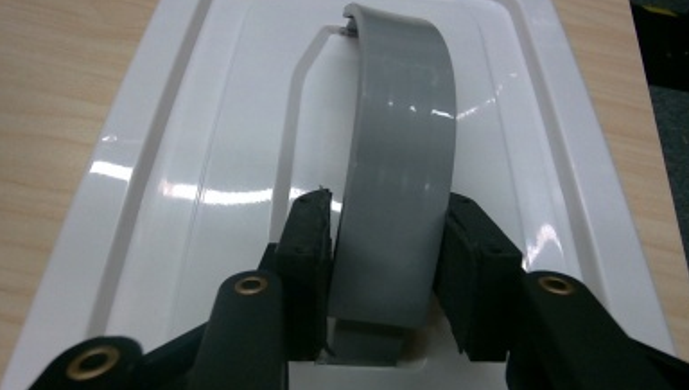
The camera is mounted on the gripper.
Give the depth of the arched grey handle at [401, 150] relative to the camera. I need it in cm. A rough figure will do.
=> around 8 centimeters
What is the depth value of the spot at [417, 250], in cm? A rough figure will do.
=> around 8 centimeters
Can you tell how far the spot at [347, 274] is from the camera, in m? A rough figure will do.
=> around 0.08 meters
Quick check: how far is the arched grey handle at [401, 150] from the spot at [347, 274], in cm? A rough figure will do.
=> around 3 centimeters
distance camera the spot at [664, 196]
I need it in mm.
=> around 140 millimeters
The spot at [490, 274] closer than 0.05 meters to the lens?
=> nope
